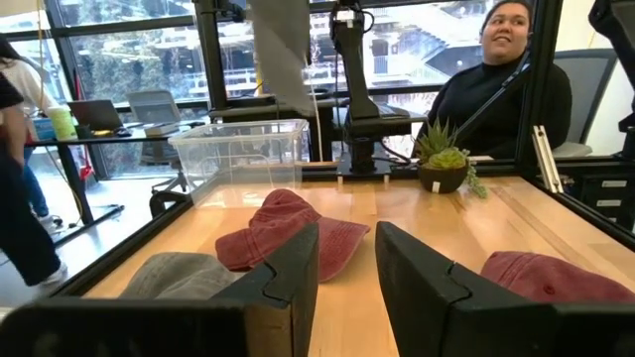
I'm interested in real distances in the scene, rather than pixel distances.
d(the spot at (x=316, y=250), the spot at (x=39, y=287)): 2.49m
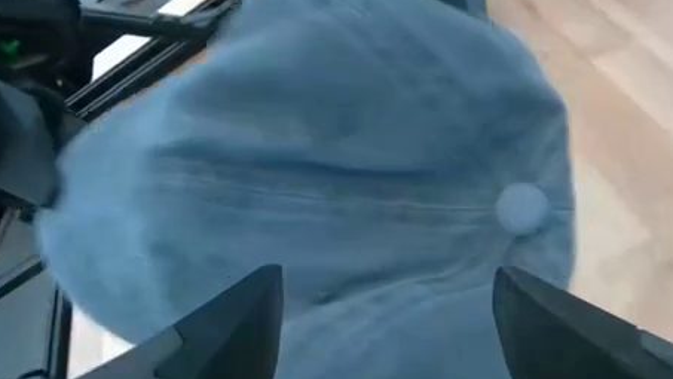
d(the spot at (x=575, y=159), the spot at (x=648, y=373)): 0.28m
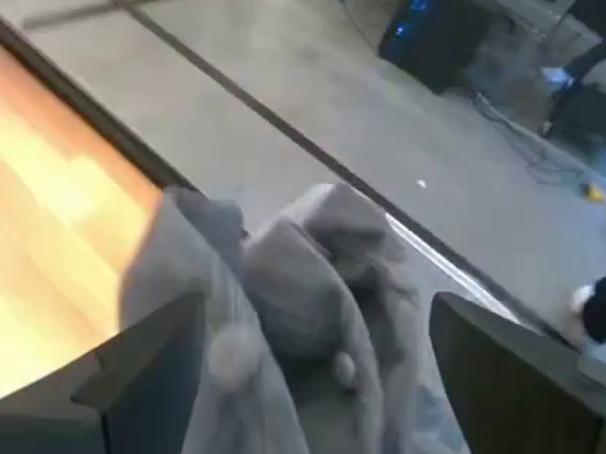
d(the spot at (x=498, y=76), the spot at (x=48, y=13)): 2.42m
